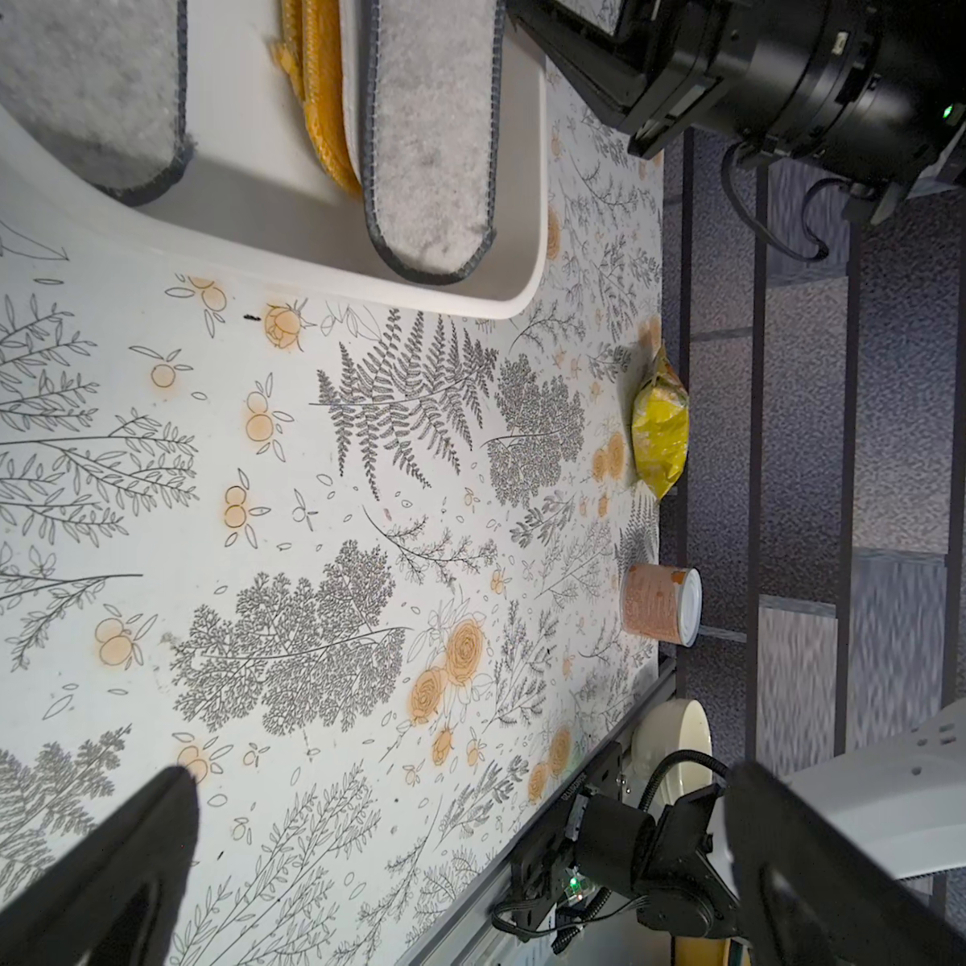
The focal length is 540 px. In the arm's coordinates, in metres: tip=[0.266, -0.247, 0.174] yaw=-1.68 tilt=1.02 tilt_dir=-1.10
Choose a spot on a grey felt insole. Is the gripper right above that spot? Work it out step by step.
Grey felt insole: pixel (432, 58)
Spot straight below the gripper: (94, 643)
Gap right in the image ≈ 0.093 m
Gap up in the image ≈ 0.213 m
Image right, in the arm's axes = (cos(yaw), sin(yaw)) = (cos(-1.68), sin(-1.68)) = (-0.109, -0.994)
Image up, in the arm's axes = (-sin(yaw), cos(yaw)) = (0.994, -0.109)
Move = gap right × image right + gap up × image up = 0.093 × (-0.109, -0.994) + 0.213 × (0.994, -0.109) = (0.202, -0.116) m
New position = tip + move = (0.266, -0.247) + (0.202, -0.116) = (0.468, -0.363) m
Distance to move = √(0.202² + (-0.116)²) = 0.233 m
Lined up (within 0.02 m)? 0.233 ≥ 0.02, so no
